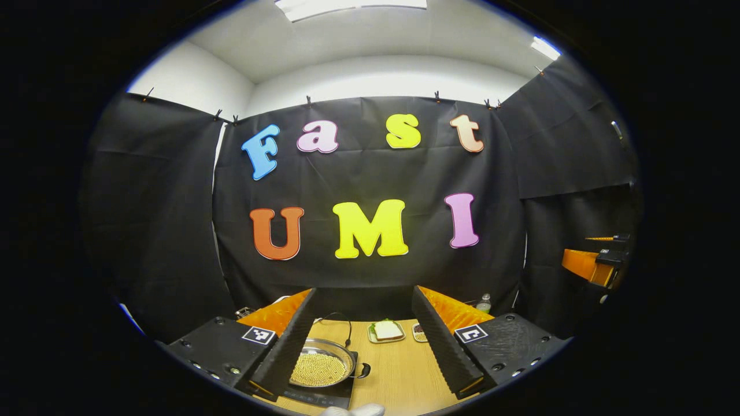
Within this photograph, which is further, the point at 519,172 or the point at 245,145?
the point at 245,145

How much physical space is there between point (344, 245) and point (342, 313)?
0.397 meters

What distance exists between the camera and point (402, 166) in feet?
2.791

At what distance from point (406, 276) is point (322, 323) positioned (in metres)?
0.473

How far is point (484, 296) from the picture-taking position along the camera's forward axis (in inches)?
19.63

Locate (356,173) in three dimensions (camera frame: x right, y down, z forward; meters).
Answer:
(-0.058, -0.208, 0.854)

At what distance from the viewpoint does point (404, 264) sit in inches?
31.79

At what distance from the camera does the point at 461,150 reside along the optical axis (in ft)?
2.735

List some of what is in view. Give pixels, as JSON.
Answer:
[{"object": "induction cooktop", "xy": [324, 396]}]

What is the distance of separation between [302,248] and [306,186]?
0.332m

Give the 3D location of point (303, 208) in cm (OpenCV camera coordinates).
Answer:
(-30.7, -1.9, 83.7)

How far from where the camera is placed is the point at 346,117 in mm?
873

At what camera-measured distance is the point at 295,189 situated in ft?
2.772

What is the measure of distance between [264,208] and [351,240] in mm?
482

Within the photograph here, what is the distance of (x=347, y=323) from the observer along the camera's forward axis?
70.2 centimetres

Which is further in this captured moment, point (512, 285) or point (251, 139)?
point (251, 139)

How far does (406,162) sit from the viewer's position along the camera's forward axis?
851 millimetres
